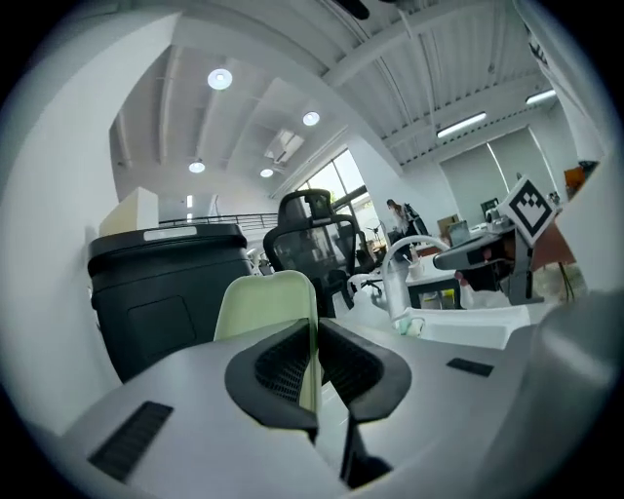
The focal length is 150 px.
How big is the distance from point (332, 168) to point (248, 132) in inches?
143.70

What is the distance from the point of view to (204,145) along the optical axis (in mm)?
3961

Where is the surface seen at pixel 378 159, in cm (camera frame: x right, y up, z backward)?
(221.0, 295.2, -421.4)

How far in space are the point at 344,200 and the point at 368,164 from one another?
1717mm

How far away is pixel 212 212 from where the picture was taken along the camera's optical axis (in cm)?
520.8

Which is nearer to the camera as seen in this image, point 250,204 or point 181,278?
point 181,278

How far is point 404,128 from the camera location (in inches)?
85.22

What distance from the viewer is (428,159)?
10.494ft

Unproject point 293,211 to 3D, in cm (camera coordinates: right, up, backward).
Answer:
(-8.6, 17.1, -68.2)

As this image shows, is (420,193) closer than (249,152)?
Yes

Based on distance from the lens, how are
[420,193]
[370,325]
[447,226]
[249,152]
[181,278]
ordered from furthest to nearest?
[249,152]
[420,193]
[447,226]
[181,278]
[370,325]

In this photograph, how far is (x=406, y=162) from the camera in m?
3.652

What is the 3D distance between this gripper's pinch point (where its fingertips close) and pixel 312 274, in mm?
623

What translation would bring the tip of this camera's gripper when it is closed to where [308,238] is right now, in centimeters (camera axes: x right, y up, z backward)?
(-2.5, 9.9, -57.2)

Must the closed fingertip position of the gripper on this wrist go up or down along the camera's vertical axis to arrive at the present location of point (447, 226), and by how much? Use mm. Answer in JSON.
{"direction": "up", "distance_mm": 612}

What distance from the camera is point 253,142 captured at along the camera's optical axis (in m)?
4.796

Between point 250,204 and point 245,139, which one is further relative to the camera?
point 250,204

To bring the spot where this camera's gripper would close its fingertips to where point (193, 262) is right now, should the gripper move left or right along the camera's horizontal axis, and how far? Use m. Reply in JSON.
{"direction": "left", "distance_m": 0.341}

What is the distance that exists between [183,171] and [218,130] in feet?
6.763

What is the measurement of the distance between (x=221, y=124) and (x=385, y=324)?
6.260 meters

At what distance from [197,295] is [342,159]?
21.518 ft

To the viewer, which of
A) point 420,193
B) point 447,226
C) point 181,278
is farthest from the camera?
point 420,193

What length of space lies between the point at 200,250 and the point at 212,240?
0.153 feet

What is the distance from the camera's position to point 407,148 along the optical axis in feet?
9.730

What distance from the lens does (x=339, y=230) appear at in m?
0.769

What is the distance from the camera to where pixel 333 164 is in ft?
18.901

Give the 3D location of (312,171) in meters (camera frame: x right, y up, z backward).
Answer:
(0.013, 3.438, -6.117)
